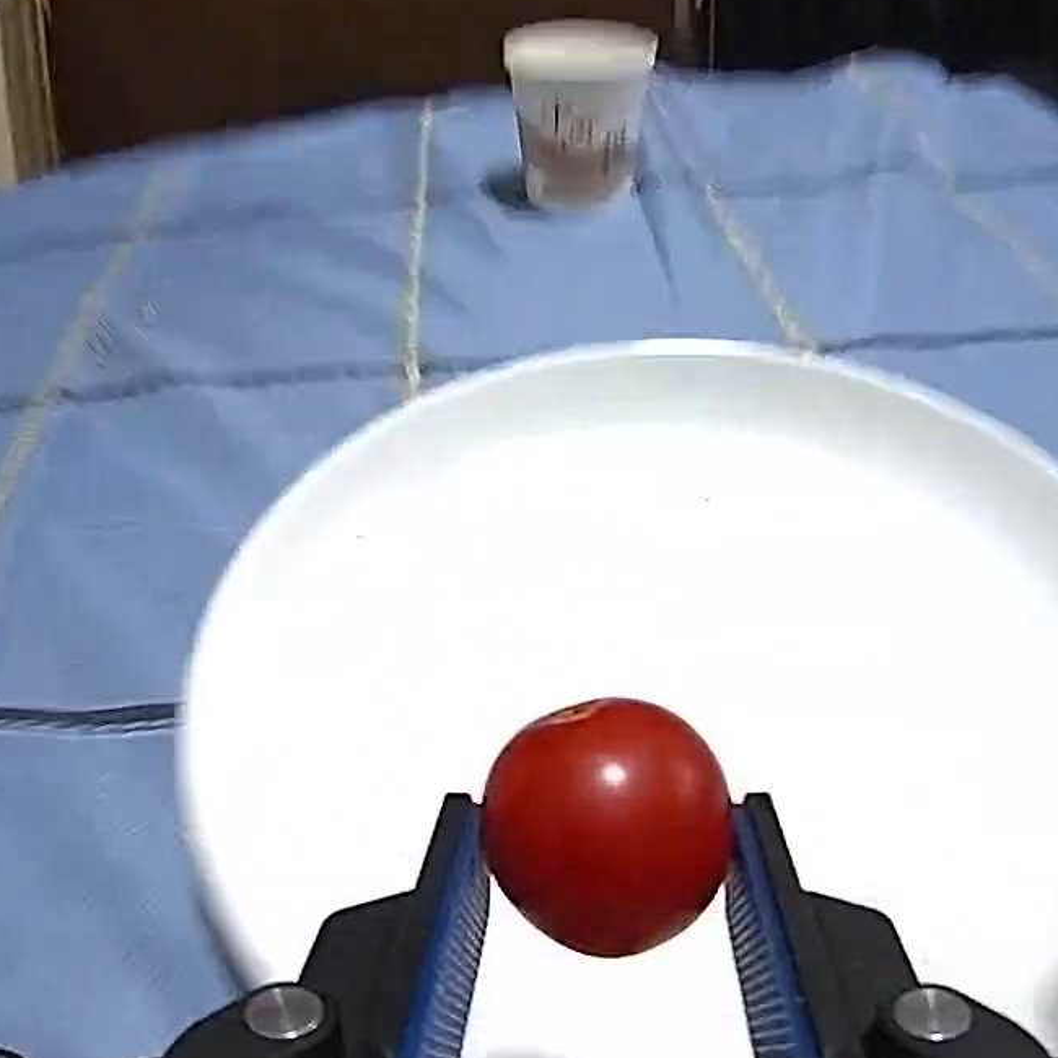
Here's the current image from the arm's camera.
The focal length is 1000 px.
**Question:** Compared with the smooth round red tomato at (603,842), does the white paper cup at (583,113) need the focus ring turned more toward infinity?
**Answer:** yes

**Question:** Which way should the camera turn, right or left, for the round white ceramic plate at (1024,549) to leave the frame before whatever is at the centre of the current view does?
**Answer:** left

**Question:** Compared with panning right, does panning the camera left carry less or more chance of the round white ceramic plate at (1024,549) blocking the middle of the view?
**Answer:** less

